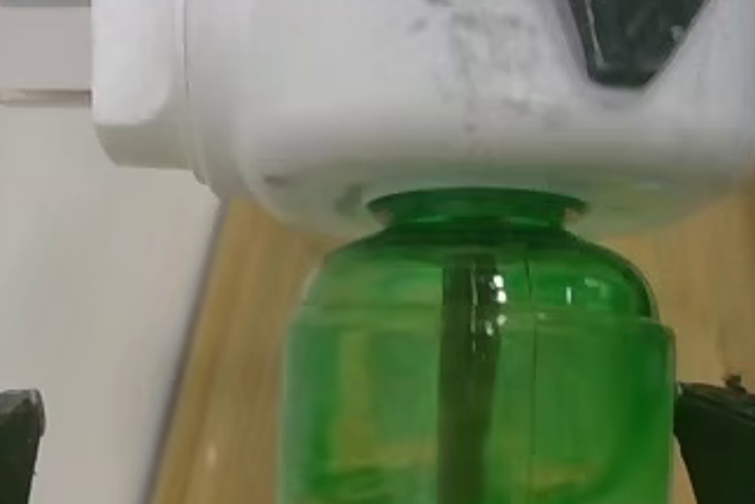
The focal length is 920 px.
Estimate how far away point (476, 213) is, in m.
0.09
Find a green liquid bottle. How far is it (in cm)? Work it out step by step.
Location: (481, 372)
Endpoints: (285, 375), (672, 393)
Size in the image = √((672 − 285)² + (393 − 375)²) = 387 px
Actual size ≈ 3.8 cm
Distance = focal length × actual size / size in the image = 920 × 3.8 / 387 = 9.0 cm
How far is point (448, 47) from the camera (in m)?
0.07
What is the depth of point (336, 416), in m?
0.09
